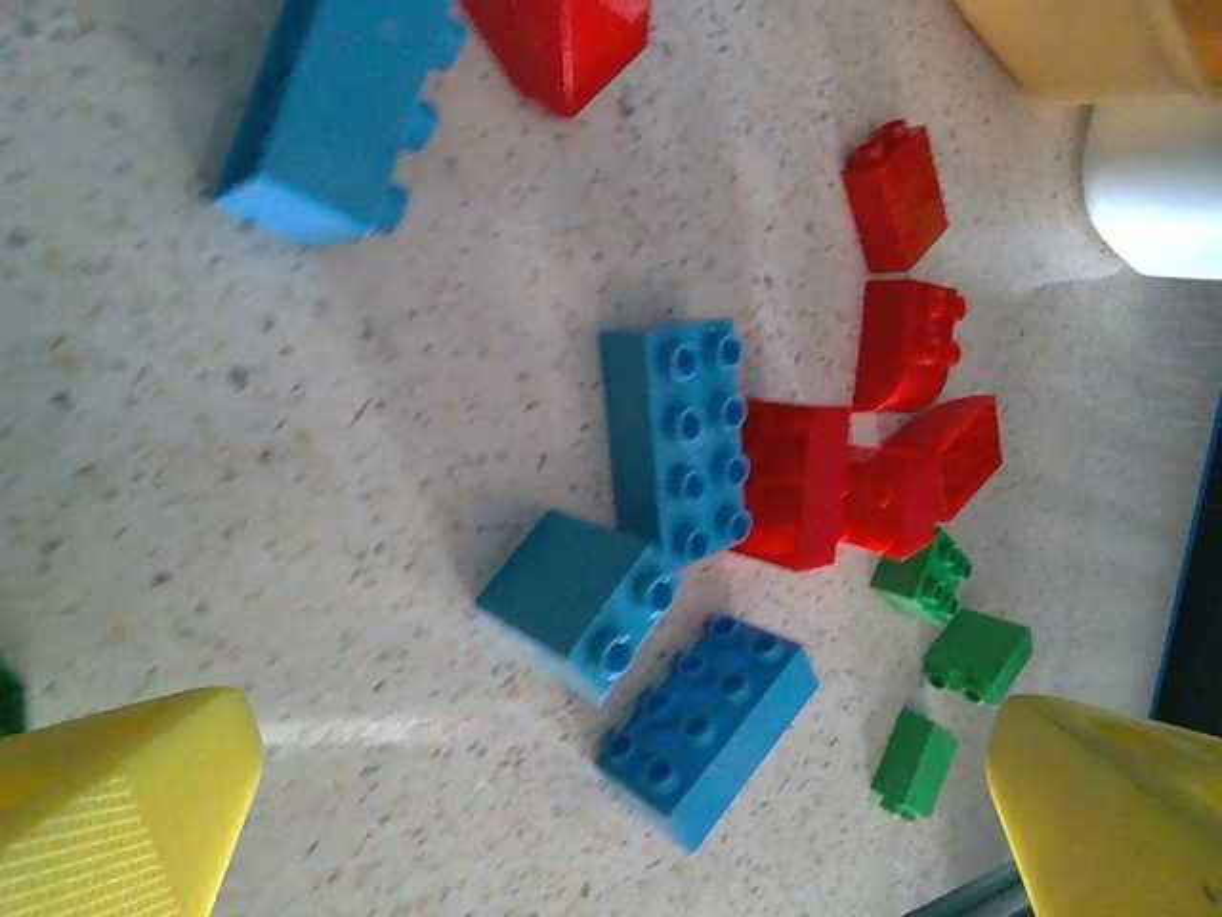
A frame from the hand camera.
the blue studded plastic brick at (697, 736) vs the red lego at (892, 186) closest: The blue studded plastic brick
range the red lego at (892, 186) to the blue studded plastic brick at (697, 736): 0.181 m
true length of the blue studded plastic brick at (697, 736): 0.060 m
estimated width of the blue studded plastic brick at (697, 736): 0.035 m
